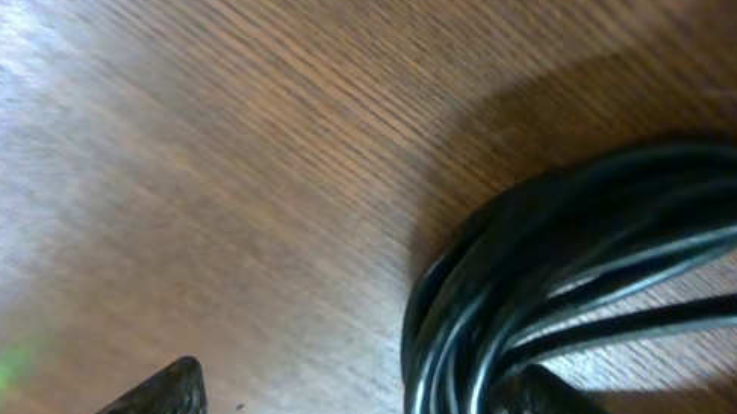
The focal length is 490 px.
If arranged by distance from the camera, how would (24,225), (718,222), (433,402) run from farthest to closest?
(24,225) → (433,402) → (718,222)

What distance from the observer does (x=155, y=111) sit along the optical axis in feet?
0.365

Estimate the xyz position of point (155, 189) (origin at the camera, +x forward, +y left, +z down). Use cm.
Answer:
(12.2, 5.3, -0.4)

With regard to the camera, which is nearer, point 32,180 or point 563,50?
point 563,50

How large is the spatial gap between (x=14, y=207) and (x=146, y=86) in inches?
2.36

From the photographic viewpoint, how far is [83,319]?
0.497 ft

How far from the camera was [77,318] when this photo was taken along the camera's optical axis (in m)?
0.152

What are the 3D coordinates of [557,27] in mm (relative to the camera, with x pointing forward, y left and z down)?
(89, -34, -32)

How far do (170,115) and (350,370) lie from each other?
0.085 m

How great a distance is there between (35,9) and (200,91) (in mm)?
38

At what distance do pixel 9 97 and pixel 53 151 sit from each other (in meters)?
0.015

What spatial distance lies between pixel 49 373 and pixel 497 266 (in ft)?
0.527

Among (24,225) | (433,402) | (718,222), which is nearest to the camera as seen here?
(718,222)

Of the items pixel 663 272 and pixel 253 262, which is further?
pixel 253 262

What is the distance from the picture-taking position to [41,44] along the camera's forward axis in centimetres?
10.8

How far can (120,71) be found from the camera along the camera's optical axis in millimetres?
108

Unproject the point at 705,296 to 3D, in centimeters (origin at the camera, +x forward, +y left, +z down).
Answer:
(10.9, -7.6, 2.0)

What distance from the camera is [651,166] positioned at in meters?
0.094

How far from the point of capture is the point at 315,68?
0.328 ft

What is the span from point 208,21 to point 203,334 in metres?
0.090

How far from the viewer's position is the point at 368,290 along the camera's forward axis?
0.126 meters

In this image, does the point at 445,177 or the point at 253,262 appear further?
the point at 253,262

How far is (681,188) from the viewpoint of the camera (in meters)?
0.091
